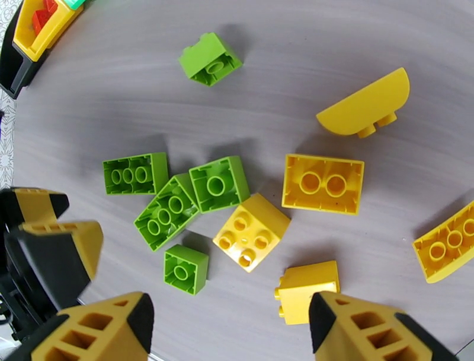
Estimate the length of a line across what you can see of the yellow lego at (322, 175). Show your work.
Physical size ~ 3.2 cm
Edge pixels: (319, 211), (325, 157)
Size in pixels = sqrt((325 - 319)**2 + (211 - 157)**2) = 54 px
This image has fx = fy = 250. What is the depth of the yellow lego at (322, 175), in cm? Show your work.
Distance from the camera = focal length * physical size / size in pixels = 250 * 3.2 / 54 = 14.8 cm
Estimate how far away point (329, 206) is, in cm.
14.1
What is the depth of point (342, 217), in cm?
15.9
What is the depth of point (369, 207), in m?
0.151
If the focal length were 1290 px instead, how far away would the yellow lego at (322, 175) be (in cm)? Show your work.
Distance from the camera = focal length * physical size / size in pixels = 1290 * 3.2 / 54 = 76.4 cm
